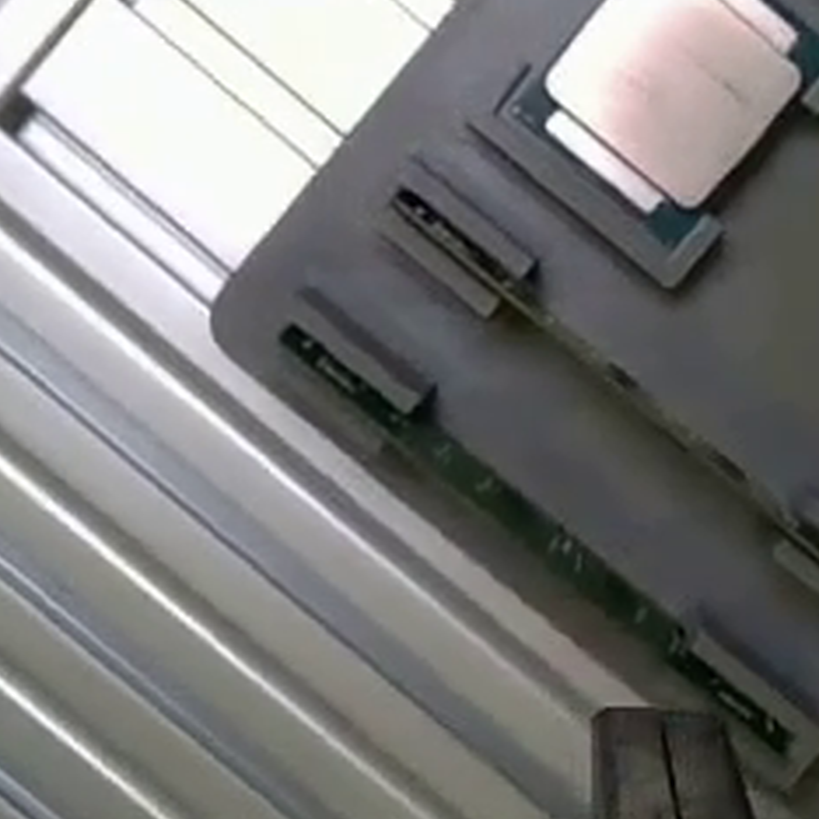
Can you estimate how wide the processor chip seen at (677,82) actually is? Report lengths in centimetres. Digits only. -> 4.2
